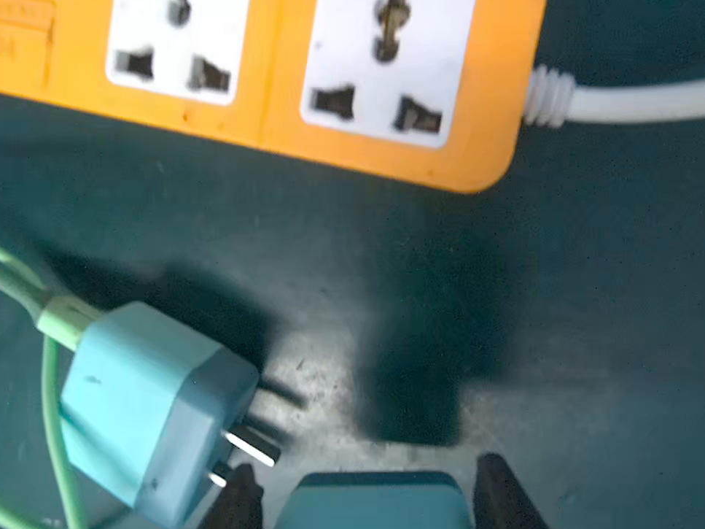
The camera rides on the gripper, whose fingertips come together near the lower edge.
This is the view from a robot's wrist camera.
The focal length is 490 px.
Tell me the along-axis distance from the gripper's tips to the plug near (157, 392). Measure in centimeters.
About 3.4cm.
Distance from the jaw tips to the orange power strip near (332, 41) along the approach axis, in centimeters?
About 5.5cm.
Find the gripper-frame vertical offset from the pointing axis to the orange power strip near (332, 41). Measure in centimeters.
Up by 7.1cm.
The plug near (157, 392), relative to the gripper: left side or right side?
Left.
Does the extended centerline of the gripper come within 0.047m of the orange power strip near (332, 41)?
No.
